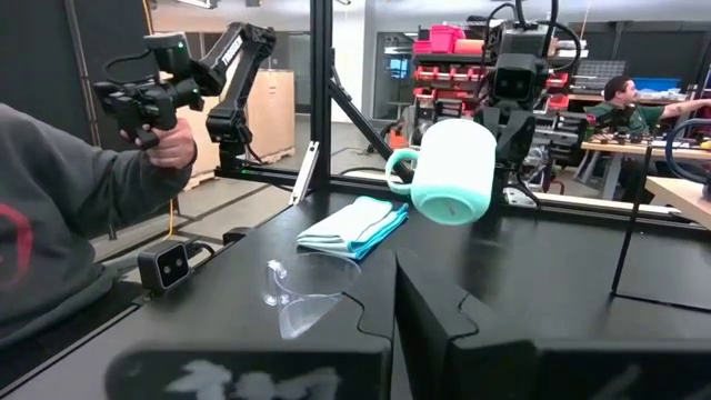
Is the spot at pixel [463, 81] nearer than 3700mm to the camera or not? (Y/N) Y.
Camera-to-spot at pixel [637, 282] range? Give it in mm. 470
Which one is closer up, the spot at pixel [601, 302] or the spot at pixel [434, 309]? spot at pixel [434, 309]
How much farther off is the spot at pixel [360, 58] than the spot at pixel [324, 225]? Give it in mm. 3954
